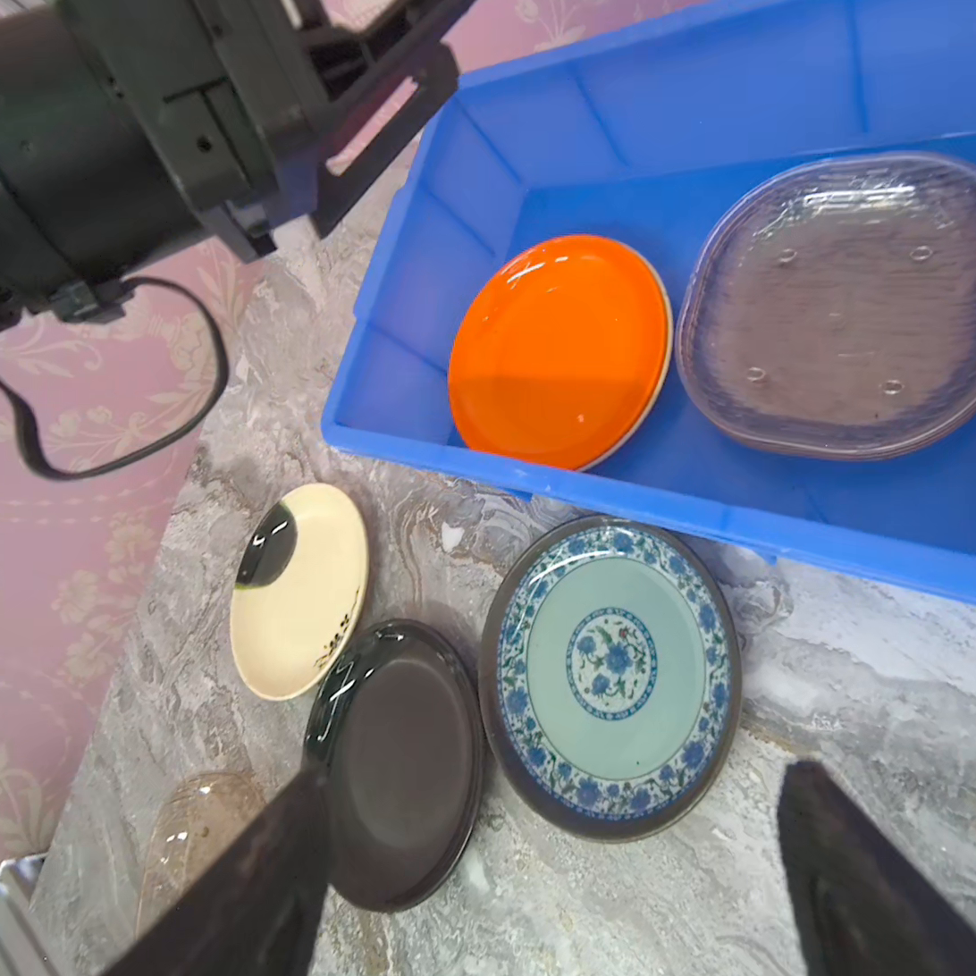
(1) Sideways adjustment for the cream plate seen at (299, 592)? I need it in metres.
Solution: left 0.199 metres
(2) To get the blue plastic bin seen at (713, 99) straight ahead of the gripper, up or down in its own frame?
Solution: up
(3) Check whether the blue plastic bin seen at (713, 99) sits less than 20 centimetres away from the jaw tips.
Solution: no
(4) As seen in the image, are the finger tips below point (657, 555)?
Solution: yes
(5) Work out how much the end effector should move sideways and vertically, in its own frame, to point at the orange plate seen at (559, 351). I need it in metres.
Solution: right 0.004 metres, down 0.028 metres
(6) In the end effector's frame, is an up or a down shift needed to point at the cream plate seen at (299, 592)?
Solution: down
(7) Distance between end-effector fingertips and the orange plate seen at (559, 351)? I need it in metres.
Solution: 0.315 metres
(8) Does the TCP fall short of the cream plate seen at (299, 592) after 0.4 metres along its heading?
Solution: no
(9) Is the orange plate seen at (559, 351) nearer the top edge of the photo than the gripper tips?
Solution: yes
